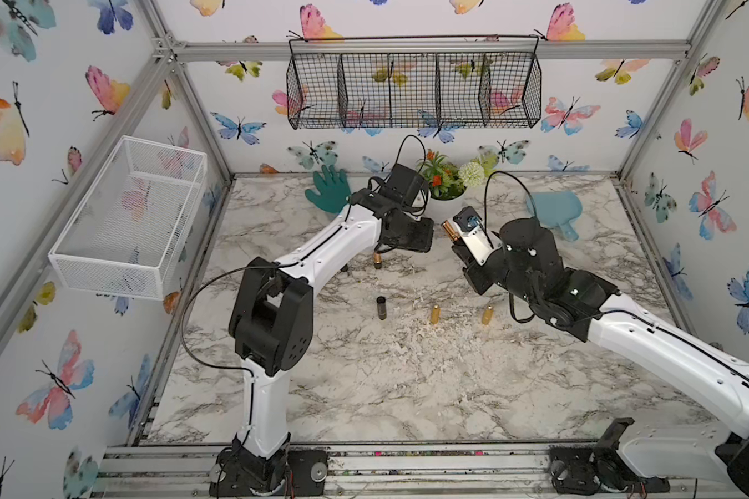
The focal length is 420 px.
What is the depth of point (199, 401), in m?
0.83
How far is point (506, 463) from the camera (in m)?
0.77
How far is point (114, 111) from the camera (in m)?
0.80
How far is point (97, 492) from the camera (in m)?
0.74
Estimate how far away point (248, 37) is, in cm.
95.5
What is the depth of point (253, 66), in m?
1.00
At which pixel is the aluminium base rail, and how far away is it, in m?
(127, 472), 0.763 m
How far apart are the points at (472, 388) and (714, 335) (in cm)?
59.6
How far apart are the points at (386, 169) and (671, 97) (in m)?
0.77
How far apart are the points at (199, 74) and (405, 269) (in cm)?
69.6
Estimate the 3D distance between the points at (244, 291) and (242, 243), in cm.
60.7
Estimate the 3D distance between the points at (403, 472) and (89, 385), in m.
0.59
